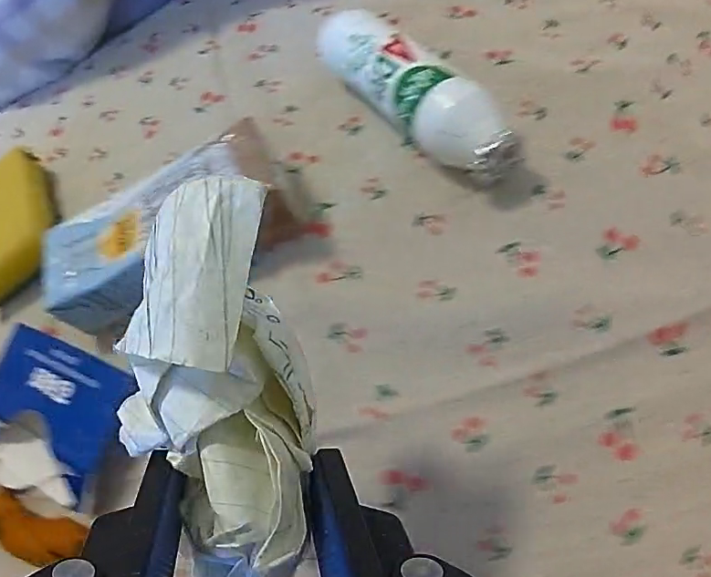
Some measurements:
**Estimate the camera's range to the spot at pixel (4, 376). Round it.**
24 cm

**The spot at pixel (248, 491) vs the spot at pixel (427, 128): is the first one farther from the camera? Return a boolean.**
False

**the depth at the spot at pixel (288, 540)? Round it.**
10 cm

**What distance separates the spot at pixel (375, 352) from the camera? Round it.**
21 cm

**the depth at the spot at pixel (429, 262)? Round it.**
23 cm

